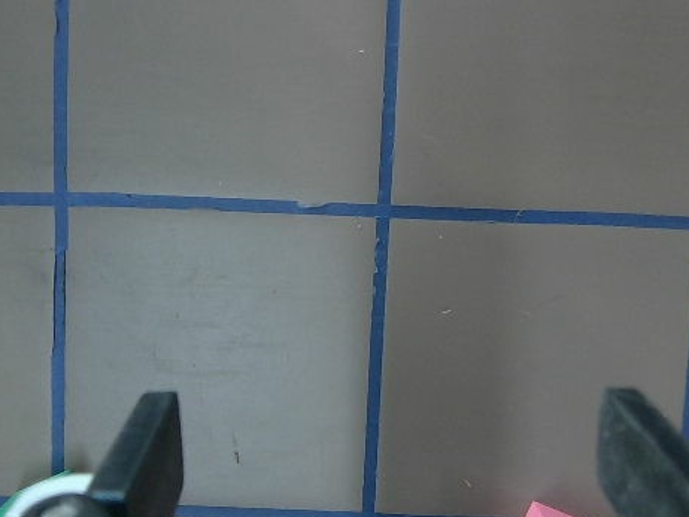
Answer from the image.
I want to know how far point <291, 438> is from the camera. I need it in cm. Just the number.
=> 53
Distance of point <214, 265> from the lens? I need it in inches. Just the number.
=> 20
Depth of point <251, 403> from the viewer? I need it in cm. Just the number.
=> 53
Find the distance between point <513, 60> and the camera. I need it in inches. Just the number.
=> 20
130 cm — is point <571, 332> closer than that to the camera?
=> Yep.
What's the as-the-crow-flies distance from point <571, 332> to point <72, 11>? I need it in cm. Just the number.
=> 43
